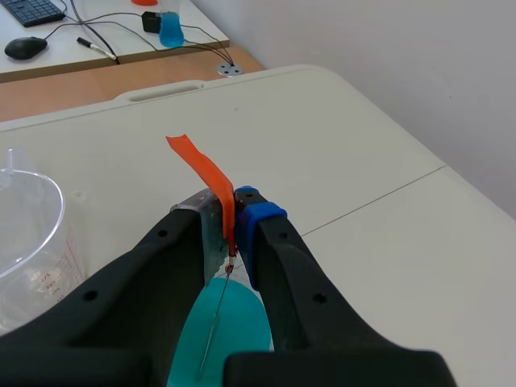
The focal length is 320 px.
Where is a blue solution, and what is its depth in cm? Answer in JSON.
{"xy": [171, 34], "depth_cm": 87.7}
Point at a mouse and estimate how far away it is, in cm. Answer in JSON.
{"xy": [22, 48], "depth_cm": 75.1}
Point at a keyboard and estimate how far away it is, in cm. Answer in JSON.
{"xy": [31, 12], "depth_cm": 87.3}
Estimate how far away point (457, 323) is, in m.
0.270
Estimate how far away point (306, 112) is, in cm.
43.1
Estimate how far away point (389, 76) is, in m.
0.588
